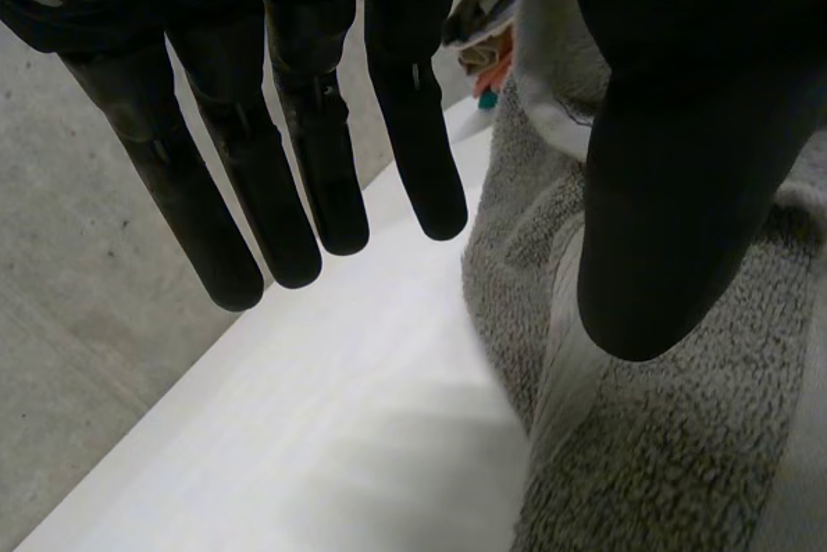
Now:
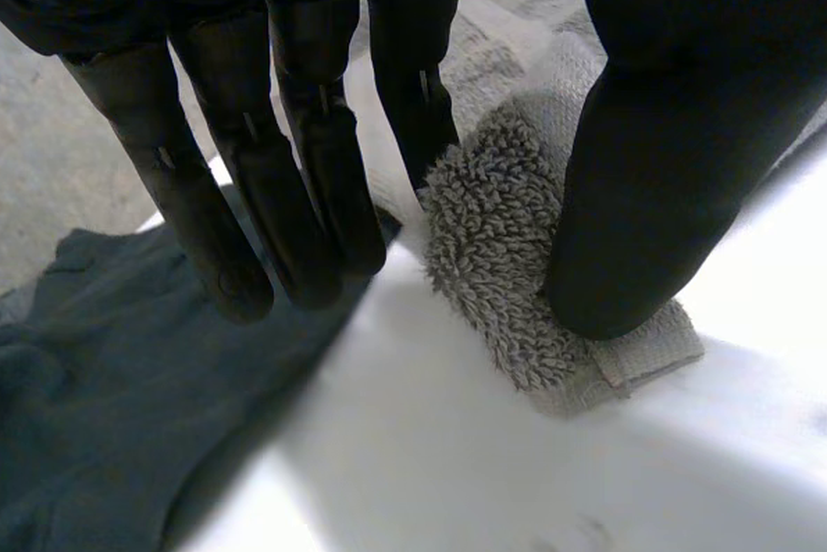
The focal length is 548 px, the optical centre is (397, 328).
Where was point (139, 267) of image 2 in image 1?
out of view
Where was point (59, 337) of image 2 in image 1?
out of view
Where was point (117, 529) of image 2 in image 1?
out of view
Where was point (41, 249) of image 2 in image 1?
out of view
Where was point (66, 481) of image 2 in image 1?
out of view
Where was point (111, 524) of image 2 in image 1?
out of view
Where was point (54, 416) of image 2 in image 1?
out of view
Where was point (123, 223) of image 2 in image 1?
out of view
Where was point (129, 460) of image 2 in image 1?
out of view
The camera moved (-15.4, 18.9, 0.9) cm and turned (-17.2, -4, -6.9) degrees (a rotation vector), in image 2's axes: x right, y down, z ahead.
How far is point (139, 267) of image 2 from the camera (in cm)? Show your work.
Match in image 1: out of view, so can't triangulate
Estimated depth ≈ 26.8 cm
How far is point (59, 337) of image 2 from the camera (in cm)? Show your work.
Match in image 1: out of view, so can't triangulate
Estimated depth ≈ 25.8 cm
